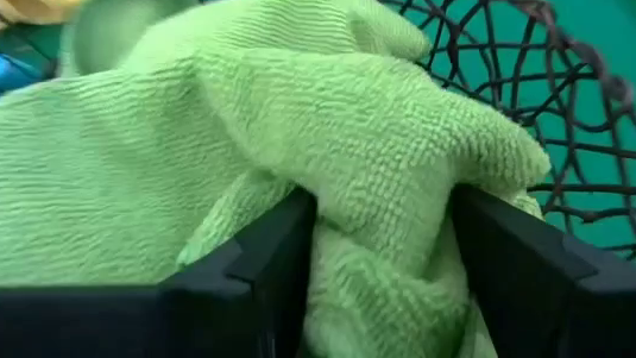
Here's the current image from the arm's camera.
Input: The green towel @ x=381, y=168: how far above or below the gripper axis, as the wrist camera sees it (cm)? Count down as positive.
Output: -2.3
Input: To get my fingers lined up with the green towel @ x=381, y=168, which way and how far do I move sideways (cm)? Use signs: + is right.
Output: -0.3
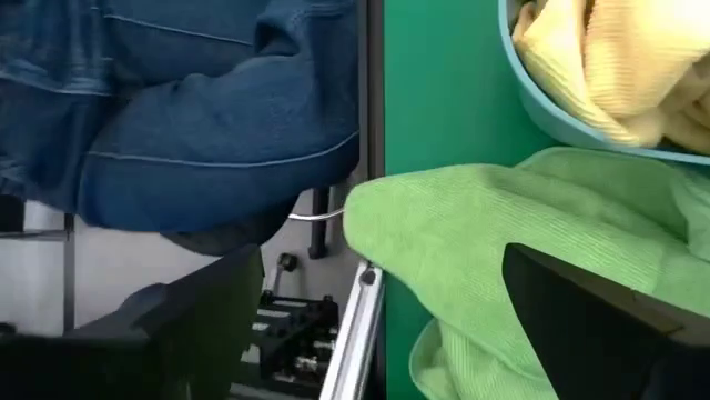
Input: To get my fingers lined up with the green towel @ x=500, y=232, which way and how far do I move sideways (cm)? Count right as positive.
Output: 7.4
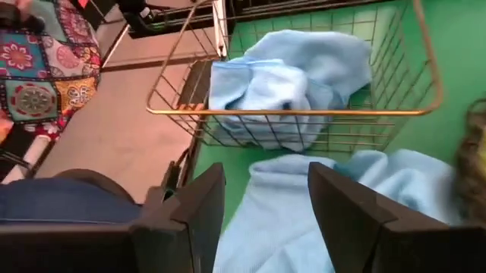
Input: To get my fingers lined up with the copper basket @ x=304, y=112, which way and how far do I move sideways (cm)? Use signs: + is right.
Output: 4.9
